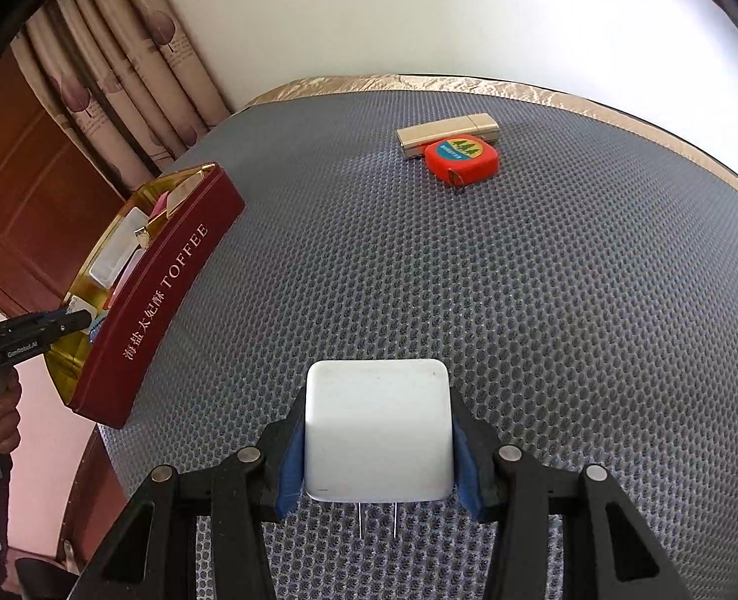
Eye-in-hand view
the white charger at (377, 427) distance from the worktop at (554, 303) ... 4.4 inches
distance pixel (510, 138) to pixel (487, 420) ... 9.2 inches
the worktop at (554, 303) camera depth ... 5.4 inches
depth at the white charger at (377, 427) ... 3.4 inches
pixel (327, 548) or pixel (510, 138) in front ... pixel (327, 548)
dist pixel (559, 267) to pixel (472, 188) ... 3.3 inches
